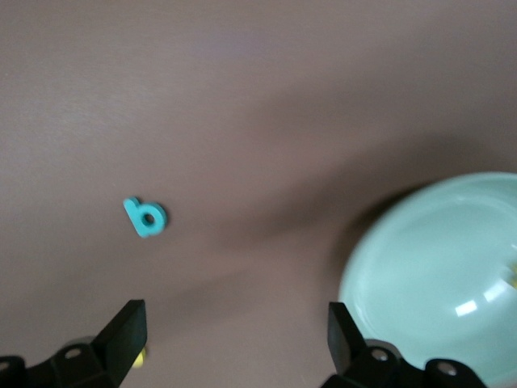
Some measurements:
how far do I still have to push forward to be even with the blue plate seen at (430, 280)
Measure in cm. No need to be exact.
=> 10 cm.
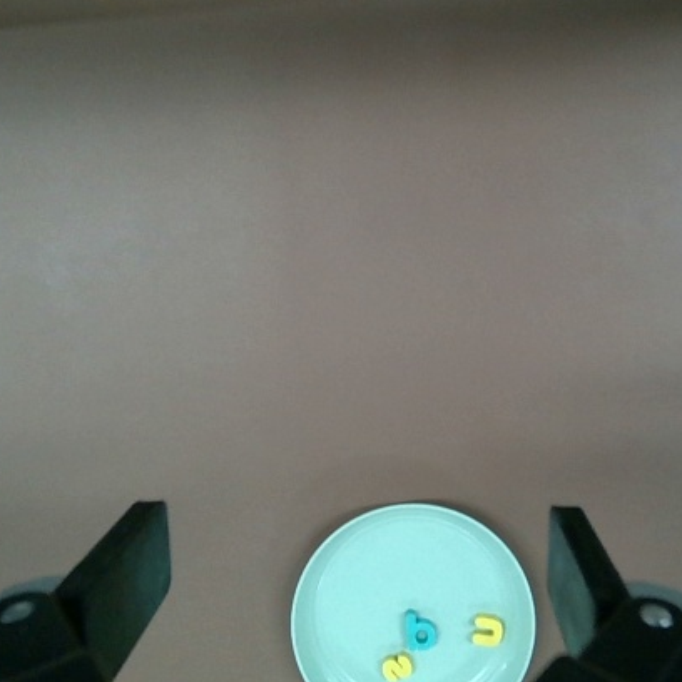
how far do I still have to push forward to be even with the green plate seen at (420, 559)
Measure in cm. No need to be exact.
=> 36 cm.
